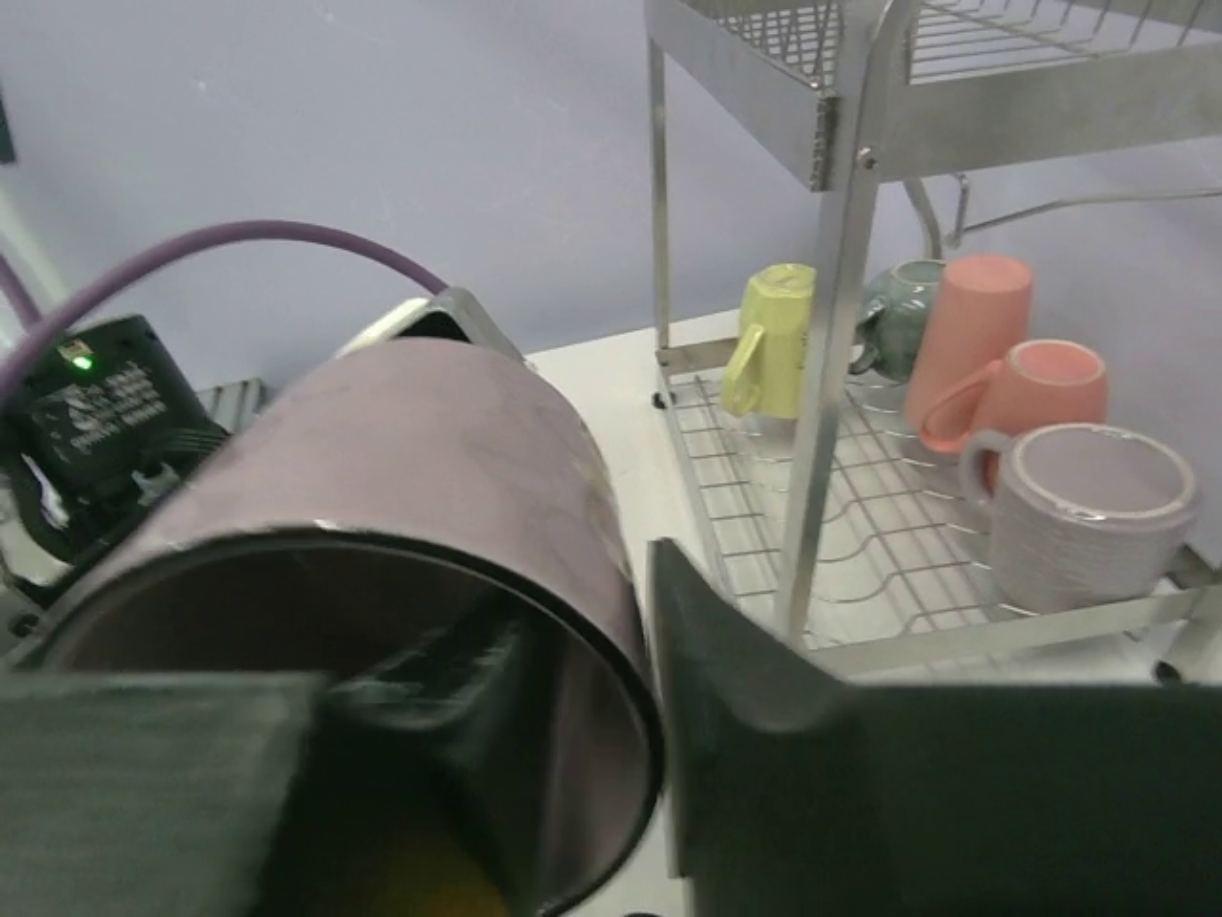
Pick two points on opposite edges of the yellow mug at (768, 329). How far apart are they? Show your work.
Real size ~ 12.1 cm
Opposite edges: (758, 410), (777, 265)
Apparent size = sqrt((777 - 758)**2 + (410 - 265)**2) = 146 px
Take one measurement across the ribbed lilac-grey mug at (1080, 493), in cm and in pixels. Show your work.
Real size ~ 10.8 cm
Opposite edges: (1075, 425), (1089, 604)
Apparent size = sqrt((1089 - 1075)**2 + (604 - 425)**2) = 180 px
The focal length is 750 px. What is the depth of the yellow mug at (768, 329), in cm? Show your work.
Depth = focal length * real size / apparent size = 750 * 12.1 / 146 = 62.2 cm
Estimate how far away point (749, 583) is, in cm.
55.3
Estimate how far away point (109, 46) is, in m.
0.65
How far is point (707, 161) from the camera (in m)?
0.85
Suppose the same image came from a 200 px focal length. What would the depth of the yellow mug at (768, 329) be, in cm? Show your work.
Depth = focal length * real size / apparent size = 200 * 12.1 / 146 = 16.6 cm
